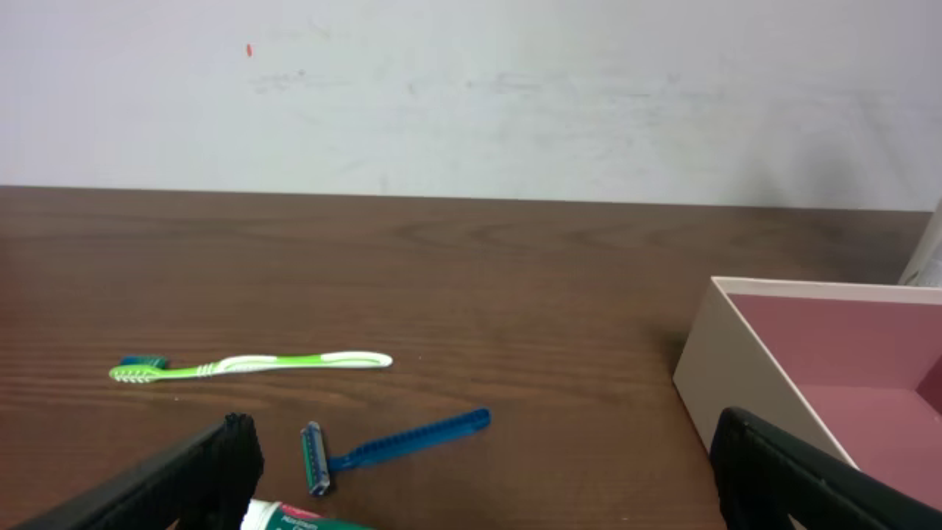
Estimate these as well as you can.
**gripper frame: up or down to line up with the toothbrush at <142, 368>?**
Down

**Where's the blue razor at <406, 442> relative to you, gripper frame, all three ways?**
Left: 4.1 cm / down: 15.2 cm / forward: 14.2 cm

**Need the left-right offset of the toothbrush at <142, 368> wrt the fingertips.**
Left: 23.1 cm

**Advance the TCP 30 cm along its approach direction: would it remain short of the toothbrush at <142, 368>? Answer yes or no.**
No

